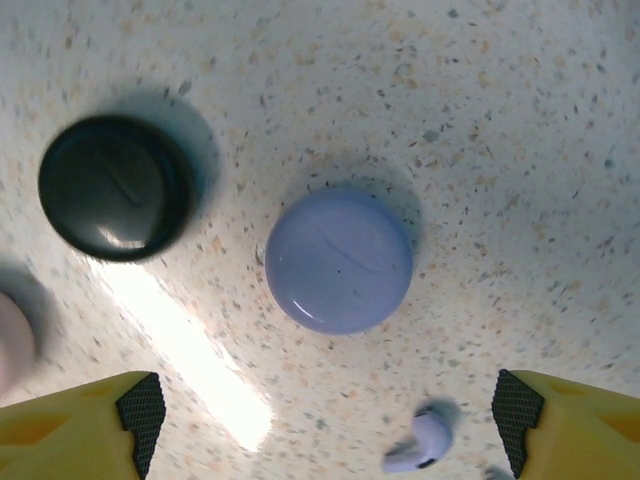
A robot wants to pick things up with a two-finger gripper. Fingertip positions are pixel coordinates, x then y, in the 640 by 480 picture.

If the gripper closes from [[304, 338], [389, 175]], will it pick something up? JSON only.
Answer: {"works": true}

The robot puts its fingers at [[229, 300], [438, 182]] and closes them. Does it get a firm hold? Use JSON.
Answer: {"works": true}

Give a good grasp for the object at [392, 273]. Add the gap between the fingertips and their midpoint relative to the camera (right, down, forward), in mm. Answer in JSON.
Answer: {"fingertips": [[237, 264], [437, 250]], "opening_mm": 71, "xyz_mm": [5, 5, 138]}

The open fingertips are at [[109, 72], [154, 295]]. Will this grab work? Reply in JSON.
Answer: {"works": true}

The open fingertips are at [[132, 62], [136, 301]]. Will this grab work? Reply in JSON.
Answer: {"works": true}

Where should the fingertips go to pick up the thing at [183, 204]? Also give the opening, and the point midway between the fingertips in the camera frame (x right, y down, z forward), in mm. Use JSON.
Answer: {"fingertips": [[109, 86], [152, 284]], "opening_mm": 69, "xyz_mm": [-66, -19, 135]}

